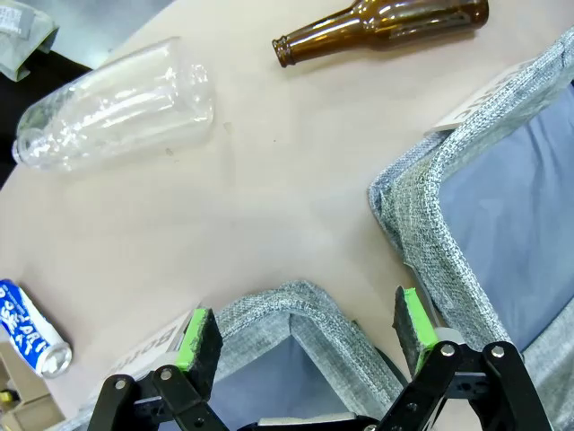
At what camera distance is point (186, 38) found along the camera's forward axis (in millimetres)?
287

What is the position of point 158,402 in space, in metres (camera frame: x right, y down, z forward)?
(-0.041, 0.058, 0.087)

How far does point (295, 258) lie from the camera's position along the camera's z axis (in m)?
0.250

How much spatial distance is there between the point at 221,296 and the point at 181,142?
0.457ft

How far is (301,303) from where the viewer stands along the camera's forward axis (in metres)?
0.176

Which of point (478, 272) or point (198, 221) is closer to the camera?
point (478, 272)

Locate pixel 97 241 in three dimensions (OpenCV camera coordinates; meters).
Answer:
(-0.187, 0.020, 0.283)

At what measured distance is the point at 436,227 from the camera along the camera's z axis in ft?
0.403

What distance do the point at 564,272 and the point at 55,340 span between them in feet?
1.580

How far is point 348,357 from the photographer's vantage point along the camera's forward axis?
0.558ft

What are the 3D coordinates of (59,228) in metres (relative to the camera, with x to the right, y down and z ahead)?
(-0.248, 0.008, 0.294)

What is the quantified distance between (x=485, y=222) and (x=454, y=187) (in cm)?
3.8

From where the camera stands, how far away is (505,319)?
209 millimetres

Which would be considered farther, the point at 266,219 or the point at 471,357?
the point at 266,219

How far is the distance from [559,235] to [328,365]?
22.3 cm

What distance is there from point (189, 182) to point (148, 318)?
12.7cm

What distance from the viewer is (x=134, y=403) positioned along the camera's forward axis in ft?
0.274

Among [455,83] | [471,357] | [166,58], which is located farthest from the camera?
[455,83]

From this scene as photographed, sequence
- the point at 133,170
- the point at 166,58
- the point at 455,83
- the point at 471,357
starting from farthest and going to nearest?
the point at 133,170, the point at 455,83, the point at 166,58, the point at 471,357

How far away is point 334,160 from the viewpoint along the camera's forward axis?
0.824 ft

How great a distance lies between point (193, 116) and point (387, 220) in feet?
0.576

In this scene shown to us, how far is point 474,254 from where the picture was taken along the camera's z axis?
8.65 inches
